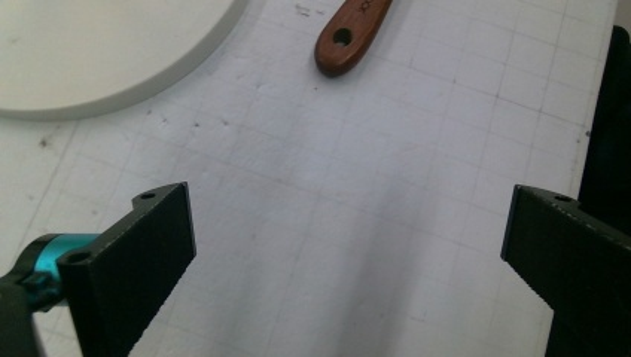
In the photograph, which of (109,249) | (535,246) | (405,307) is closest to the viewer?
(109,249)

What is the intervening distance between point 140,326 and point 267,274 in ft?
0.28

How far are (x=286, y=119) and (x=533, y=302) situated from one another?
147 millimetres

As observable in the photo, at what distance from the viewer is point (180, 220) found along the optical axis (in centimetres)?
9.0

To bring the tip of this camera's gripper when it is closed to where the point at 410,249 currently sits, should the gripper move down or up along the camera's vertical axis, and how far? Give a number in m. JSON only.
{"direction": "down", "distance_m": 0.026}

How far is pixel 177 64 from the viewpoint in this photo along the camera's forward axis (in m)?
0.16

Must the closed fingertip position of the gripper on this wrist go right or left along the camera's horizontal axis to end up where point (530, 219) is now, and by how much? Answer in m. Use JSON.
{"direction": "right", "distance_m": 0.048}

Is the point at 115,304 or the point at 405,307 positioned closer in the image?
the point at 115,304

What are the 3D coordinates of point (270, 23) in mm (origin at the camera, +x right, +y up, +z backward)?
(-24, 83, -171)

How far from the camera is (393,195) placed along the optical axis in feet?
0.52

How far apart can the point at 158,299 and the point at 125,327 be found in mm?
13

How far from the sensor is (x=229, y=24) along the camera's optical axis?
0.545 ft

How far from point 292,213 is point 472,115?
0.10 metres

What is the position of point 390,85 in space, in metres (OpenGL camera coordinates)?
(0.039, 0.048, -0.167)

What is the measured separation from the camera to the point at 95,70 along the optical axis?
153 mm

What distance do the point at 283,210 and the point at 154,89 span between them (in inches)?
3.47

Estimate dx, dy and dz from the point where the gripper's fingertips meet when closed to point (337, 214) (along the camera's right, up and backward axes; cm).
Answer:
(0.1, -1.0, -4.2)

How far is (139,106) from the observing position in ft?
0.53

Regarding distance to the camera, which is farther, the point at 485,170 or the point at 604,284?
the point at 485,170

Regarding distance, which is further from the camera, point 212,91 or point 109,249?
point 212,91

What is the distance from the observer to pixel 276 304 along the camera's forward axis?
14.8 cm

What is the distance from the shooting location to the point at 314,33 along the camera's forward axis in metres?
0.17

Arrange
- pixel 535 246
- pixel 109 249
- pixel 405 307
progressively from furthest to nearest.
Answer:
1. pixel 405 307
2. pixel 535 246
3. pixel 109 249

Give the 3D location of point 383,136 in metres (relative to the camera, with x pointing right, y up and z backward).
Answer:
(0.034, 0.021, -0.162)

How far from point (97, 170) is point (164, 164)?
0.03 metres

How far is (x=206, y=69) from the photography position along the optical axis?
0.545ft

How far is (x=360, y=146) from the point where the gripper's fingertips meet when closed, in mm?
55
